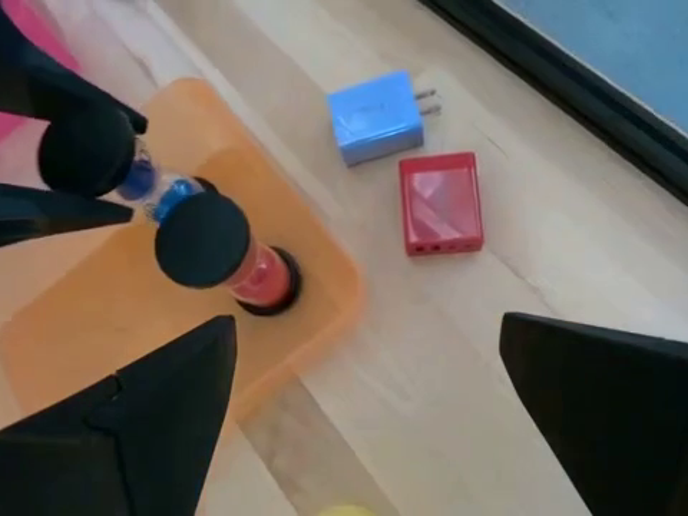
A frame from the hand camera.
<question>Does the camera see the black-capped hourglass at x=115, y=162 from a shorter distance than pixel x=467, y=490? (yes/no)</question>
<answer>yes</answer>
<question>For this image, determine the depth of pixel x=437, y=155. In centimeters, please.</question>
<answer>The depth is 31.3 cm.</answer>
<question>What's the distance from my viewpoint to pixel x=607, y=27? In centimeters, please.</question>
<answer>It's roughly 32.3 cm from the lens.</answer>
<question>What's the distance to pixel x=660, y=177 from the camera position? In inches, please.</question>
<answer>Approximately 10.9 in.</answer>
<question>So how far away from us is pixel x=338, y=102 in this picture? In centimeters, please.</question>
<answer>About 30.8 cm.</answer>
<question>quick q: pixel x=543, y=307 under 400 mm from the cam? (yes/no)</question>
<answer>yes</answer>
